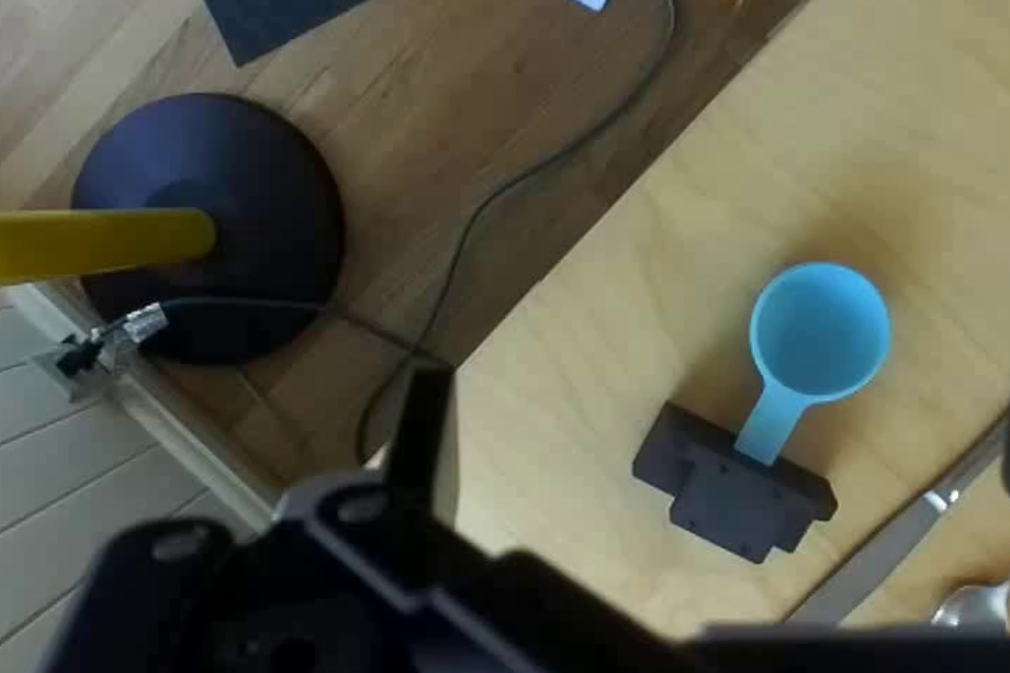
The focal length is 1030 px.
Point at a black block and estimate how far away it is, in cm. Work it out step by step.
Pixel: (746, 507)
Edges: (641, 447), (806, 529)
Size in pixels = √((806 - 641)² + (529 - 447)²) = 184 px
Real size ≈ 9.3 cm
Distance = focal length · real size / size in pixels = 1030 · 9.3 / 184 = 52.1 cm
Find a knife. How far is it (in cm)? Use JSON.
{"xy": [865, 570], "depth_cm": 56.3}
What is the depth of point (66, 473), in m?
1.11
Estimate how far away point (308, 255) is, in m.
1.33
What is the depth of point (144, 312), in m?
1.32
